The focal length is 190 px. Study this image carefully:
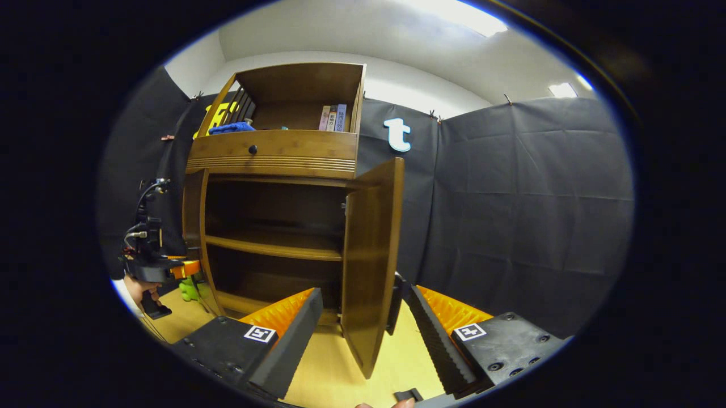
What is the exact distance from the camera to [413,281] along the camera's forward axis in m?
1.220

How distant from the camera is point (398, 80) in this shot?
116.8 centimetres

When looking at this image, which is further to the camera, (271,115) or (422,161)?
(422,161)

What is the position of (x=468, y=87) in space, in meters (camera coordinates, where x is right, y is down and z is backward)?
(1.233, -1.615, -1.405)

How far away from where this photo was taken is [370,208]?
11.31 inches

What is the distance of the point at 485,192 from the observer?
836 mm

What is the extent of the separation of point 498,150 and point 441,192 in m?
0.509

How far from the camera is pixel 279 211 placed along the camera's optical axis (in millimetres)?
798

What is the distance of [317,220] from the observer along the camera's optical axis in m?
0.843

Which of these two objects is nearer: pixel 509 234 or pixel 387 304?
pixel 387 304

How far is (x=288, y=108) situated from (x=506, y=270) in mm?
1468

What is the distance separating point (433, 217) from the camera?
1186mm

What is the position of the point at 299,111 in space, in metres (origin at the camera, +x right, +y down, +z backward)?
(-0.342, -0.581, -0.785)

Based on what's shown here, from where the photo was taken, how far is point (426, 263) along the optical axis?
118.0 cm

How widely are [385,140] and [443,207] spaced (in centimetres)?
62.1

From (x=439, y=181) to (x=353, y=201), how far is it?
95.6 cm

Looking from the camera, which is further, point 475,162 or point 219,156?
point 475,162

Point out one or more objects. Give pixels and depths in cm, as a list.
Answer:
- blue cloth (231, 129): 42.3 cm
- brown wooden shoe cabinet (275, 153): 42.5 cm
